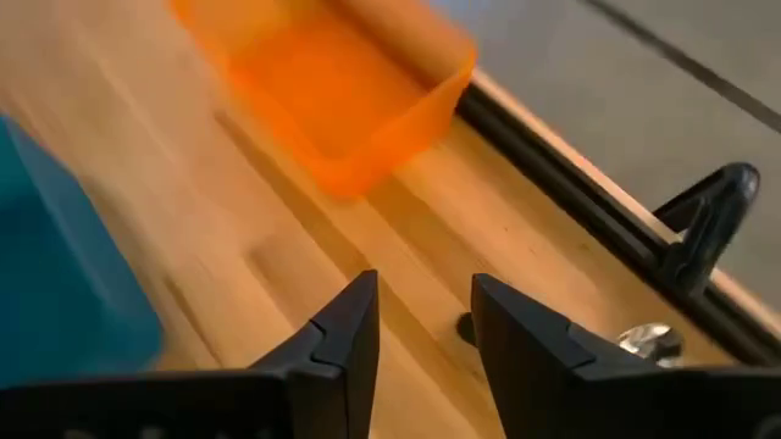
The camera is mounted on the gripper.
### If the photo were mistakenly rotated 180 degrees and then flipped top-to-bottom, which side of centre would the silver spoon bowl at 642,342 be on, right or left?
left

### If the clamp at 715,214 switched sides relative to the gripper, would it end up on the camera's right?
no

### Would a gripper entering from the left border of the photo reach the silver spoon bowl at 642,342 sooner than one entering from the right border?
no

